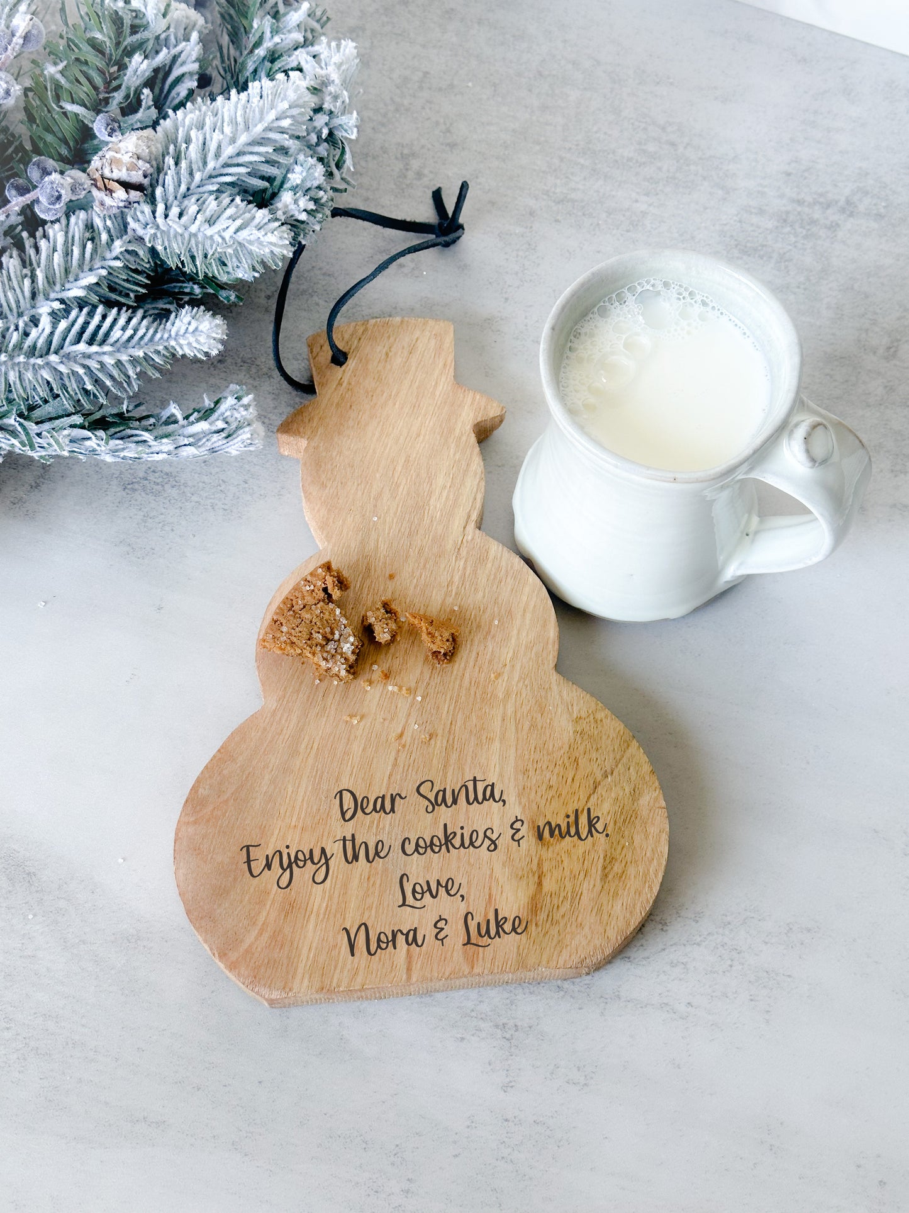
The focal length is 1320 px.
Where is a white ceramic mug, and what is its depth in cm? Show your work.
Position in the image: (681, 513)
Edges: (550, 586), (797, 367)
Size in pixels = sqrt((797 - 550)^2 + (586 - 367)^2) = 330 px
True size: about 11.5 cm
Distance from the camera = focal length * true size / size in pixels = 1320 * 11.5 / 330 = 46.0 cm
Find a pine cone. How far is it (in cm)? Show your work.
Position in the image: (124, 170)
Edges: (96, 210), (151, 130)
Size in pixels = sqrt((151 - 96)^2 + (210 - 130)^2) = 97 px
True size: about 3.5 cm
Distance from the camera = focal length * true size / size in pixels = 1320 * 3.5 / 97 = 47.6 cm
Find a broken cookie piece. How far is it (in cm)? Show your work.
Position in the image: (315, 625)
Edges: (303, 578), (330, 677)
Size in pixels = sqrt((330 - 303)^2 + (677 - 578)^2) = 103 px
True size: about 3.9 cm
Distance from the camera = focal length * true size / size in pixels = 1320 * 3.9 / 103 = 50.0 cm
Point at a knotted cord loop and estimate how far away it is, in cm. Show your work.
Position in the image: (436, 239)
Edges: (272, 353), (465, 183)
Size in pixels = sqrt((465 - 272)^2 + (353 - 183)^2) = 257 px
True size: about 11.1 cm
Distance from the camera = focal length * true size / size in pixels = 1320 * 11.1 / 257 = 57.0 cm
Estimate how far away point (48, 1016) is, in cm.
48.7
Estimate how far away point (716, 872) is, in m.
0.50
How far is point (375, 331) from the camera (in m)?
0.55
